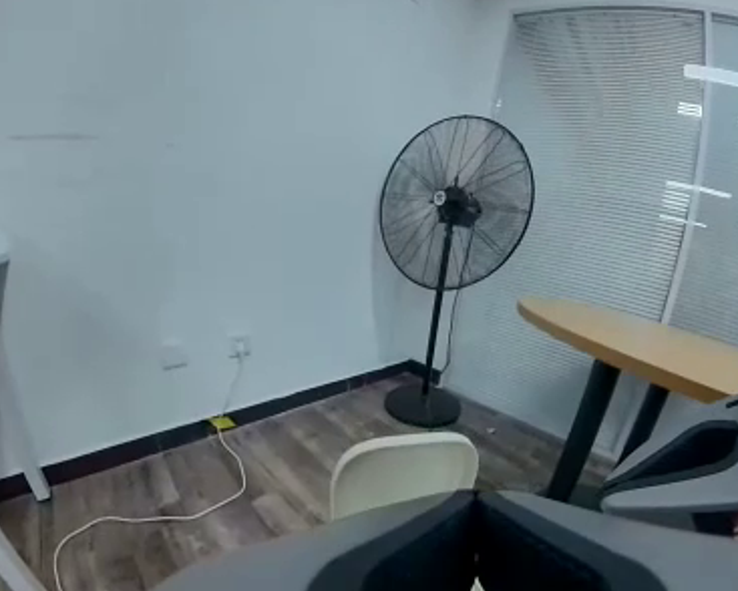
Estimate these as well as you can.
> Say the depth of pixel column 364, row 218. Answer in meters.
1.64 m or so.
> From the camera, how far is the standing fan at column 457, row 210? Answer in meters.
It's 1.38 m away.
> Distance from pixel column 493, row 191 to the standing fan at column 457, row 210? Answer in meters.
Estimated: 0.19 m.
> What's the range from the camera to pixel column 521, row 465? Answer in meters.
That's 1.11 m.
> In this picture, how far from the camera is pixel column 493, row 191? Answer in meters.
Somewhere near 1.31 m.
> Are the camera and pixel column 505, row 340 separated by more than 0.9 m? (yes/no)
yes
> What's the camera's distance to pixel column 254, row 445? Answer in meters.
That's 1.25 m.
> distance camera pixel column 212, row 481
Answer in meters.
Approximately 1.02 m.
